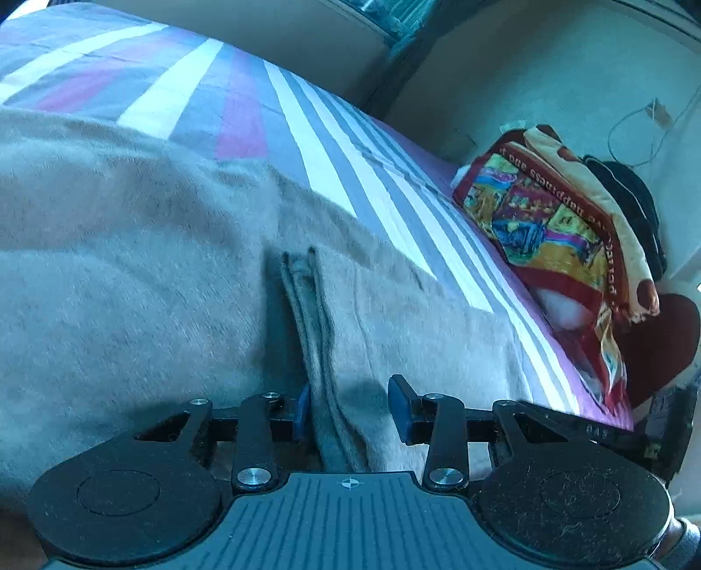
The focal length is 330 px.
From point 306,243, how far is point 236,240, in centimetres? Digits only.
5.9
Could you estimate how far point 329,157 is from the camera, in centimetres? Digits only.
44.5
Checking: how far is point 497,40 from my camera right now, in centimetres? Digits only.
143.9
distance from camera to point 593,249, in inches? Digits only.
24.9
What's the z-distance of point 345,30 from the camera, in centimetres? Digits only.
138.1
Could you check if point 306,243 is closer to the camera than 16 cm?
No
